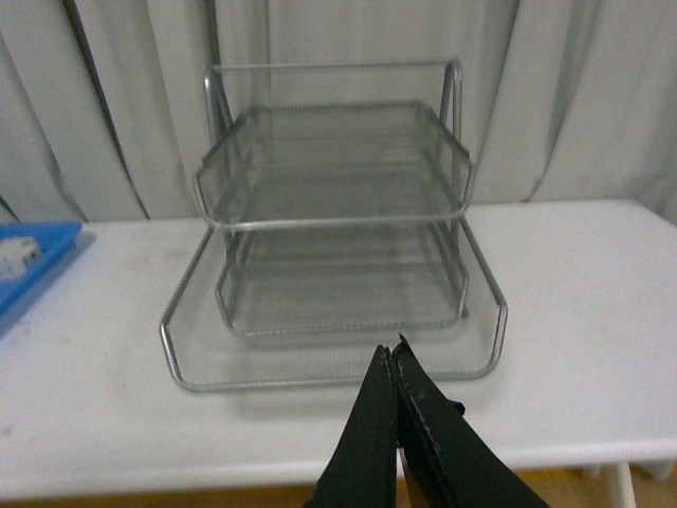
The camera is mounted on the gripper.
From the viewpoint of this photo, the point at (121, 472) is 35.5 cm away.
Judging by eye, the point at (567, 364) is 44.0 cm from the camera.
The 3D distance between the point at (446, 74) and the point at (567, 364) comes to 40.9 cm.
Along the camera's viewing axis, the point at (360, 42) is 59.8 cm out.
From where the picture was taken, the point at (446, 74) is about 58.9 cm away.
